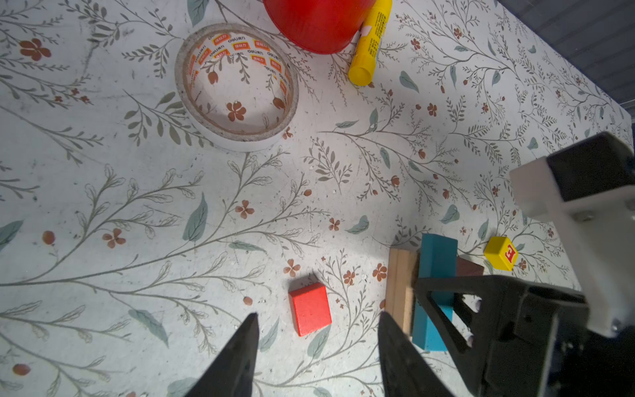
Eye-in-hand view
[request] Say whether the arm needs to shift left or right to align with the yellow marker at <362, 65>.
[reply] right
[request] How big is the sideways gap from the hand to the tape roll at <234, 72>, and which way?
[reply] left: 70 mm
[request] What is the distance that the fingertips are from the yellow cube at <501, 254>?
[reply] 288 mm
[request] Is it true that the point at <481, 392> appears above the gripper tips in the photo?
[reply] no
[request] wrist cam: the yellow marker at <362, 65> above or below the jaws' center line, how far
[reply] up: 99 mm
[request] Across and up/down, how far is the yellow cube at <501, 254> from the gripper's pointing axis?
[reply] right: 227 mm and down: 91 mm
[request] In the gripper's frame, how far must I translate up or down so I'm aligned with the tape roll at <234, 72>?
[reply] up: 93 mm
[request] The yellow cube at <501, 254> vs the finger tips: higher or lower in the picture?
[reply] higher
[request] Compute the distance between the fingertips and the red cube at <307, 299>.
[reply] 94 mm
